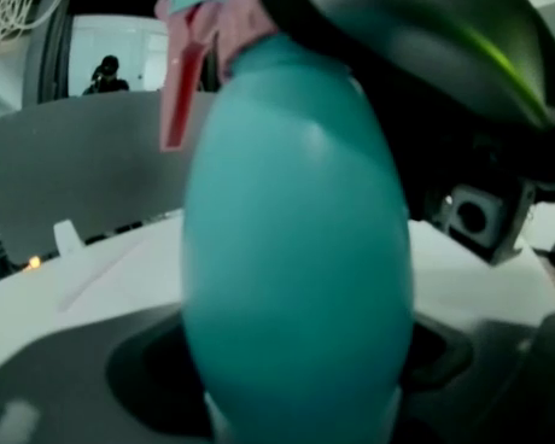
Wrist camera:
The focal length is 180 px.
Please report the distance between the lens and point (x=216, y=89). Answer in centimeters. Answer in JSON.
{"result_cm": 73.7}
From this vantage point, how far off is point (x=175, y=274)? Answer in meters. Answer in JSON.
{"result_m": 0.189}
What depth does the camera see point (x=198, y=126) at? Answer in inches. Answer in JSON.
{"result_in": 13.1}
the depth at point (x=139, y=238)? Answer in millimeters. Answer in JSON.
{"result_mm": 281}
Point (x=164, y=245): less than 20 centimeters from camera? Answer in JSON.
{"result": false}
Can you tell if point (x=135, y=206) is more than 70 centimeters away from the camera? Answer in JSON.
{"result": false}
